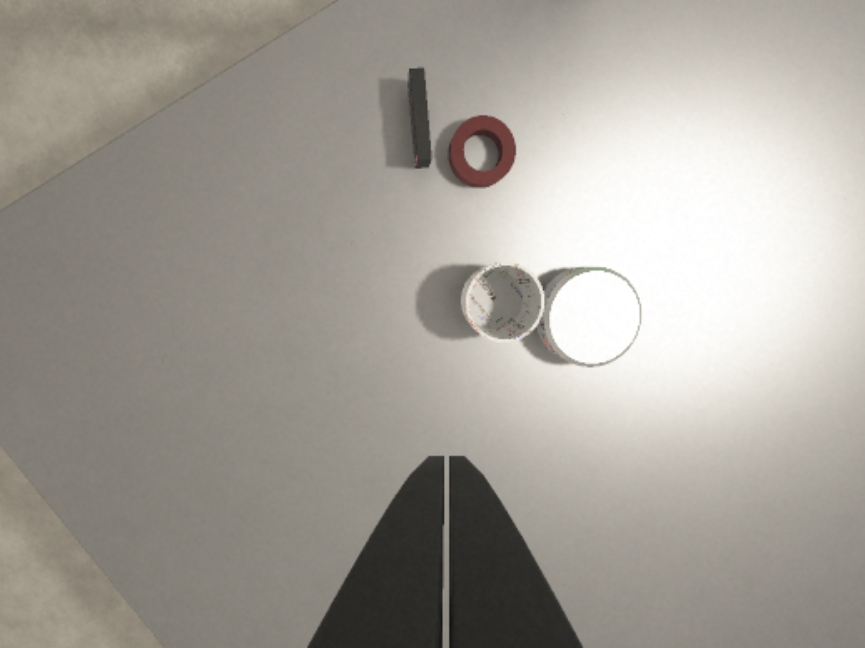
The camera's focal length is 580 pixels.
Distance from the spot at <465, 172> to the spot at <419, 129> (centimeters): 5.1
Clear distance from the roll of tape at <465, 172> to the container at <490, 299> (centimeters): 6.4
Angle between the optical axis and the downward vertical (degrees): 7
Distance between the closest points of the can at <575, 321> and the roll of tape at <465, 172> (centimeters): 9.5
